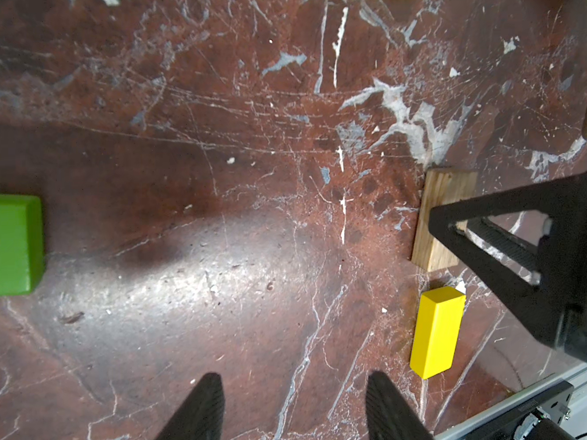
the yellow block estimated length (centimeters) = 6.5
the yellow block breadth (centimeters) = 3.3
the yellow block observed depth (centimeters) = 20.3
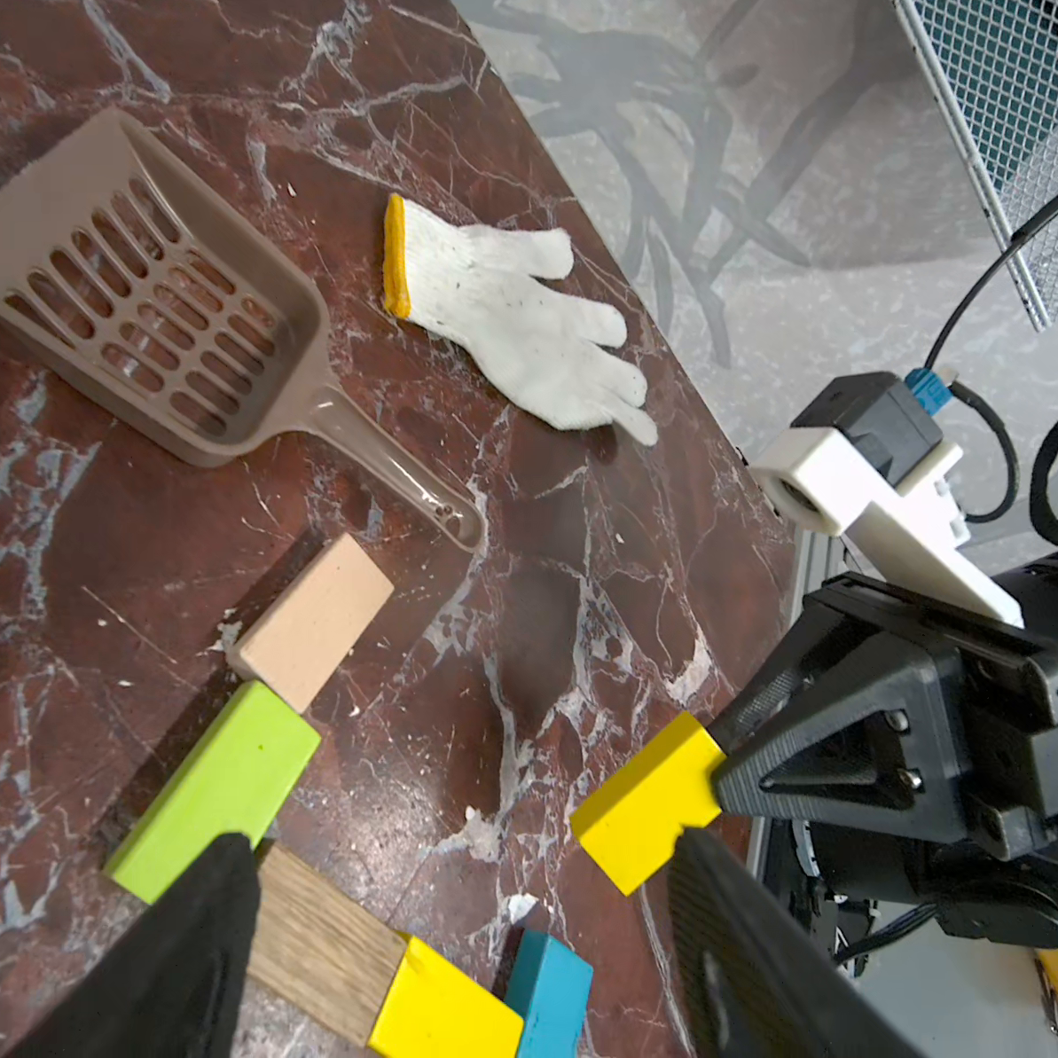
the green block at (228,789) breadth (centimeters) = 3.2
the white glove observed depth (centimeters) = 32.7
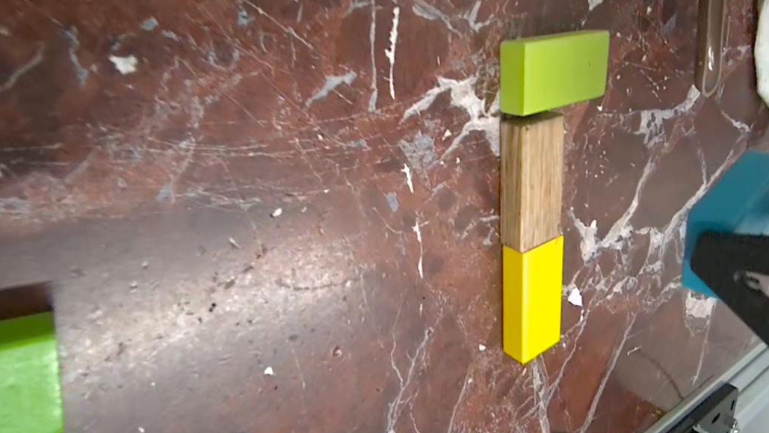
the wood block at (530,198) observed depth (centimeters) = 23.7
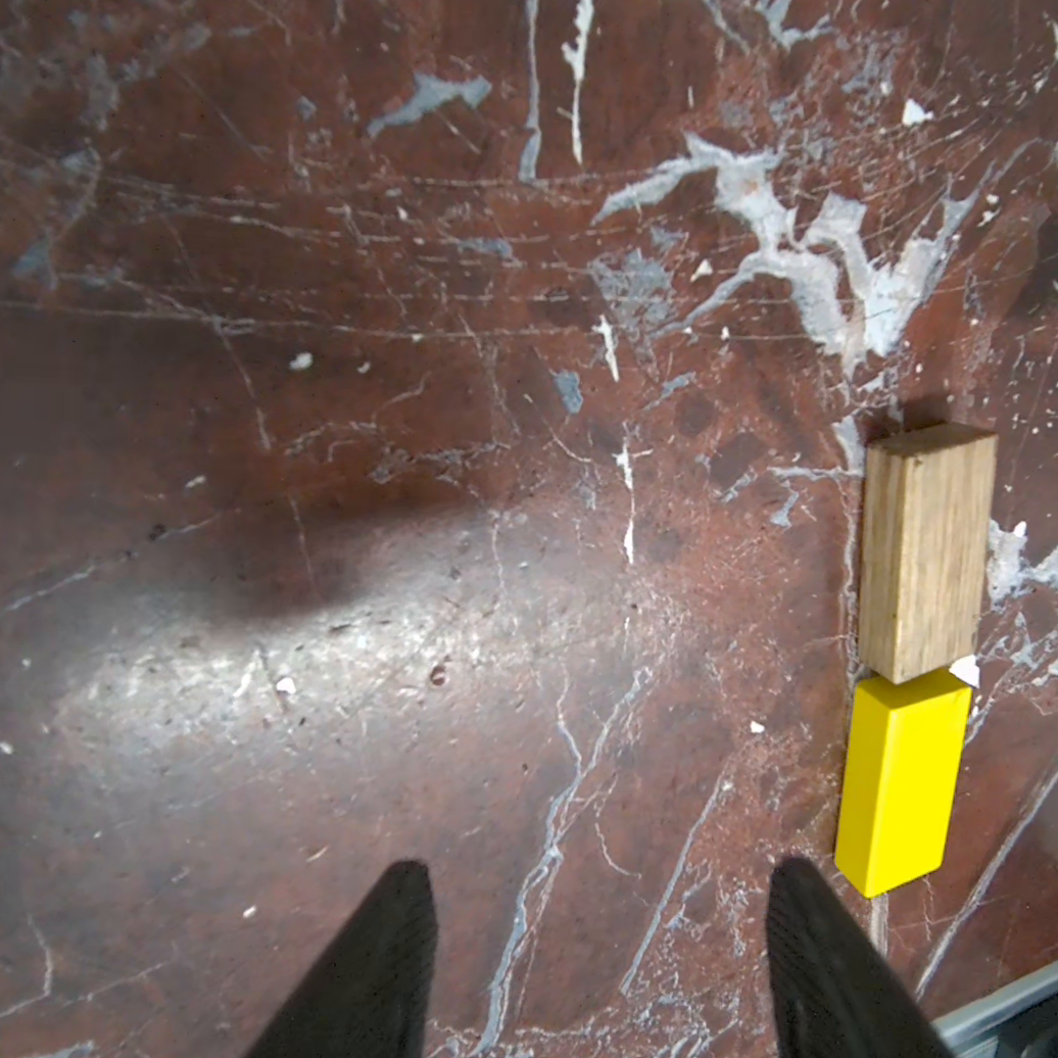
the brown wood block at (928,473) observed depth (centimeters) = 16.5
